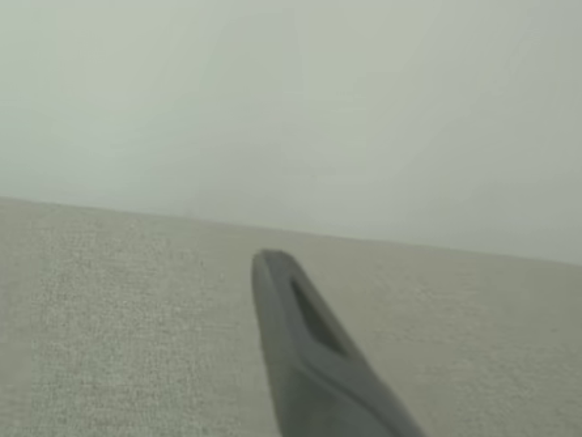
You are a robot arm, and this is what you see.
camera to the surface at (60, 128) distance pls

Roughly 21.1in.

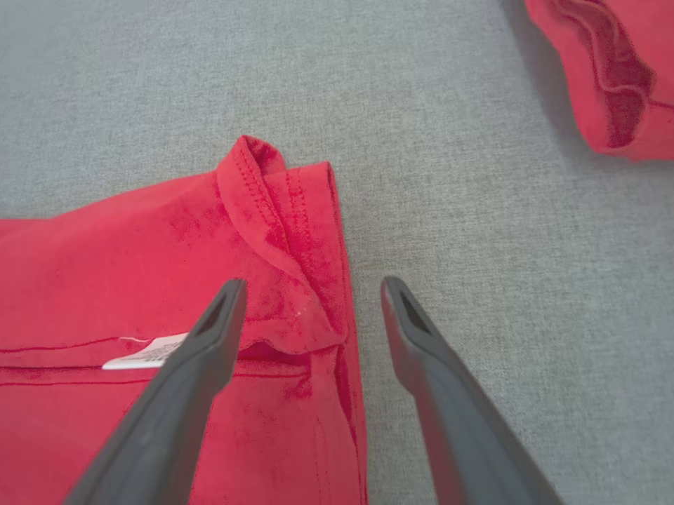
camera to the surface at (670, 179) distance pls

Roughly 5.9in.

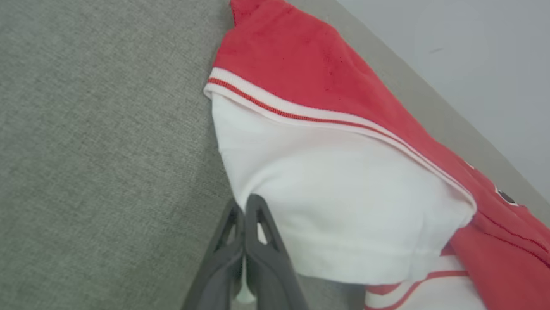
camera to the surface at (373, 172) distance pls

Roughly 6.3in.

